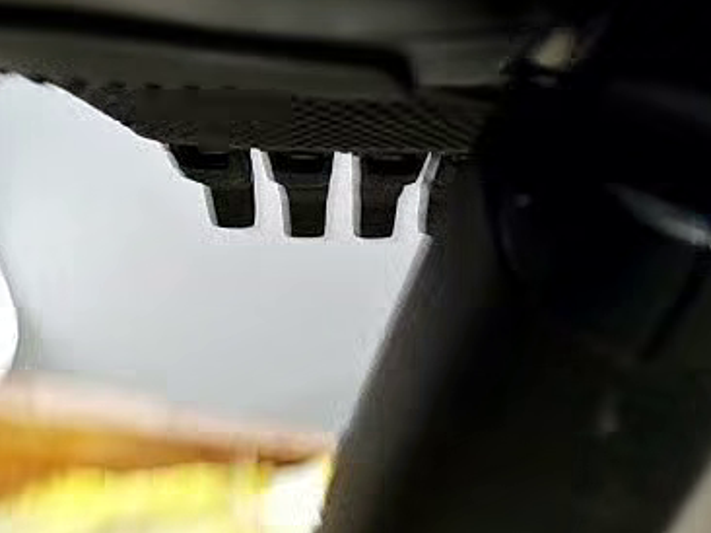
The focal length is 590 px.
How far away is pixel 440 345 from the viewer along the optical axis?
5.9 centimetres

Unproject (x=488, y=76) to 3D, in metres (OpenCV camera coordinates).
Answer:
(0.014, -0.020, 0.064)

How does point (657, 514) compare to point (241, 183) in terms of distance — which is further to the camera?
point (241, 183)

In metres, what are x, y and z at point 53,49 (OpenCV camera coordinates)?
(-0.032, -0.023, 0.064)

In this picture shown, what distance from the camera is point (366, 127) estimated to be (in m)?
0.084

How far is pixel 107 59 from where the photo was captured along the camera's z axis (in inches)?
2.59

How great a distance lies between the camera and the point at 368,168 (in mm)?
135

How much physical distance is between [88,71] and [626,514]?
75 mm

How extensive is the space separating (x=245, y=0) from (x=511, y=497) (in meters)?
0.054

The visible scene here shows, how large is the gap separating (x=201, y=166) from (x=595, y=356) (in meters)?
0.102

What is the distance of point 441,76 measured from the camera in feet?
0.210

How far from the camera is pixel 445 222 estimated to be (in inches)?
2.37

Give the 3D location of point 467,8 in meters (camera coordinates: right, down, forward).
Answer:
(0.010, -0.023, 0.054)

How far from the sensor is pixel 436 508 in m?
0.062

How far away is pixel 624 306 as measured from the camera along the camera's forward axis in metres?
0.050

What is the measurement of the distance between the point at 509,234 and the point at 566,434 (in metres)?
0.020

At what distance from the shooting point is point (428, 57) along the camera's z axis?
0.061 metres

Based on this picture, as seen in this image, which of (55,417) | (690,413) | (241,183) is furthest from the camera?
(55,417)

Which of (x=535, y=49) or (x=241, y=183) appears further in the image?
(x=241, y=183)

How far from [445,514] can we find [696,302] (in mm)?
33

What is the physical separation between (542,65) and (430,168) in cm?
7.0

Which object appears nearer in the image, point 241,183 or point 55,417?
point 241,183

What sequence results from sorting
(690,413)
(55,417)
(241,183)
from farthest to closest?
(55,417), (241,183), (690,413)
